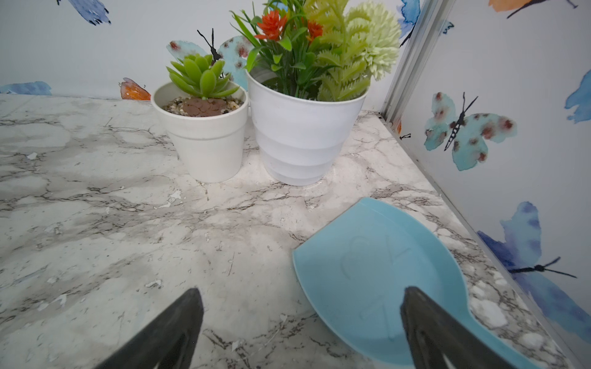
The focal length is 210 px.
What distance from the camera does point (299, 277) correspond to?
17.6 centimetres

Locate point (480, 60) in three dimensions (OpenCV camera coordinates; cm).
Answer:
(27.5, -17.3, 30.9)

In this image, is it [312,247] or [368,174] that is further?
[368,174]

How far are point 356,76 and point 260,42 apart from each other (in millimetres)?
89

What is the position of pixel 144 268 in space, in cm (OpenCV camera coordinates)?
(-13.0, 6.8, 17.6)

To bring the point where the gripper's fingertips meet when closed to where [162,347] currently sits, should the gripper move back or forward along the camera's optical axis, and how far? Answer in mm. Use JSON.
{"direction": "back", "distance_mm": 23}

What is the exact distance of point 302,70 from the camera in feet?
0.61

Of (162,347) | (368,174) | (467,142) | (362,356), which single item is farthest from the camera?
(467,142)

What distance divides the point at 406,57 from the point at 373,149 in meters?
0.21

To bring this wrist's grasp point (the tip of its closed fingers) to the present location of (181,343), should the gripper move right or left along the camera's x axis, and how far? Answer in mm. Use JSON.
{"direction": "left", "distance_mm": 48}

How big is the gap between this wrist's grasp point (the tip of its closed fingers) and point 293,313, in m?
0.09

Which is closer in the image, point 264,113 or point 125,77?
point 264,113

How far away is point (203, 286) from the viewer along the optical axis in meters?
0.17

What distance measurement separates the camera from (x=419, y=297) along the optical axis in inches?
3.50

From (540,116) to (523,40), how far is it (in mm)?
95

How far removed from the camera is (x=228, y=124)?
7.81 inches

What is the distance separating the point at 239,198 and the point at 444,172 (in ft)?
1.17

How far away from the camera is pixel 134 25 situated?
321 millimetres

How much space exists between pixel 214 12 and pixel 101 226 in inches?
12.73

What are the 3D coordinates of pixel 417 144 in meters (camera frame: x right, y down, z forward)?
(0.251, -0.076, 0.427)

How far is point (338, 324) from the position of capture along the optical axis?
0.545 ft

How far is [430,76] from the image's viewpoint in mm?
391

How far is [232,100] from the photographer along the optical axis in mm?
221

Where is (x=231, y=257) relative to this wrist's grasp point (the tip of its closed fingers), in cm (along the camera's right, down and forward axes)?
(-6.2, 1.4, 9.8)

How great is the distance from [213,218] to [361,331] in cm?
16.9

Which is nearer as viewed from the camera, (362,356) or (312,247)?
(362,356)

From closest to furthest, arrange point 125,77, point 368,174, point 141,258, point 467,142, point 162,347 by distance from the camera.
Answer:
1. point 162,347
2. point 141,258
3. point 368,174
4. point 467,142
5. point 125,77
